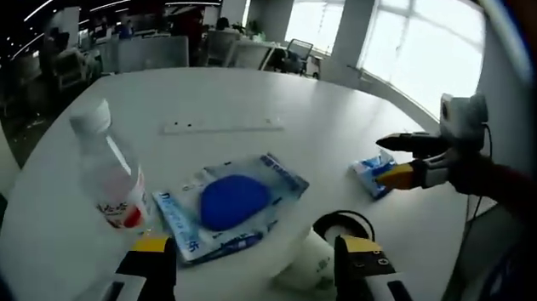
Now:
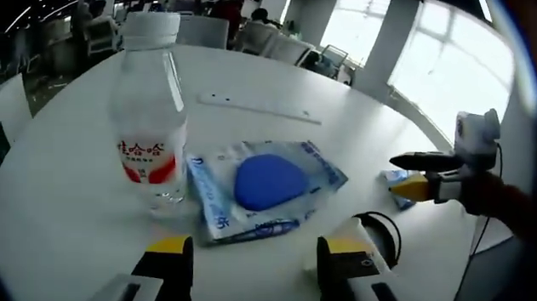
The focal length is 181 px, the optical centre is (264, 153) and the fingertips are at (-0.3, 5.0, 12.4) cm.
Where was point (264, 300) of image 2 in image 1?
out of view
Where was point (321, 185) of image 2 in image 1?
[282, 195]
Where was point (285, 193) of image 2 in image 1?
[248, 209]
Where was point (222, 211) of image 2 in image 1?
[192, 236]
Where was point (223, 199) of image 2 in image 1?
[191, 225]
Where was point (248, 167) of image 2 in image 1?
[211, 192]
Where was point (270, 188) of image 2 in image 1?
[232, 207]
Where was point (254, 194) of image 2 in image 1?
[219, 216]
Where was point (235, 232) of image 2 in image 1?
[204, 253]
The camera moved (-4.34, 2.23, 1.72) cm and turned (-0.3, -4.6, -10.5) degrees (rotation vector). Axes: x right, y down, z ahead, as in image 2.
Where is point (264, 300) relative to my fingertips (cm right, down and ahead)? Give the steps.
Match in image 1: out of view, so can't triangulate
Depth by eye ≈ 13.4 cm
Right of the camera ≈ 0.0 cm
Down from the camera ≈ 14.5 cm
Offset = (right, down, depth) - fingertips = (0.0, 14.5, 13.4) - (-0.3, 5.0, 12.4) = (0.3, 9.5, 1.0) cm
Between the fingers? no
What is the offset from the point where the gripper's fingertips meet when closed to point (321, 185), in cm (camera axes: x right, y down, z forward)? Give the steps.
Match in image 1: (282, 195)
Lens distortion: too large to triangulate
Depth by eye ≈ 23.9 cm
Right of the camera ≈ 7.8 cm
Down from the camera ≈ 4.5 cm
Offset = (right, down, depth) - fingertips = (7.8, 4.5, 23.9) - (-0.3, 5.0, 12.4) = (8.1, -0.5, 11.5) cm
Between the fingers? no
